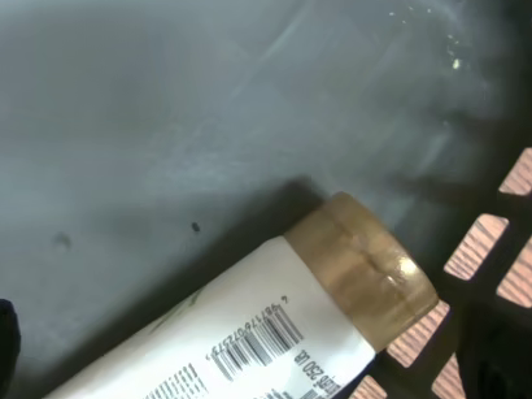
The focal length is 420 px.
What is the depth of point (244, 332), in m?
0.12
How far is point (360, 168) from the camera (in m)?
0.17
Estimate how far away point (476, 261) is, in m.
0.14
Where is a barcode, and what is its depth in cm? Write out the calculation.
Position in the image: (270, 335)
Edges: (222, 372), (290, 319)
Apparent size = sqrt((290 - 222)**2 + (372 - 319)**2) = 86 px
True size ~ 2.4 cm
Depth = focal length * true size / apparent size = 420 * 2.4 / 86 = 11.7 cm
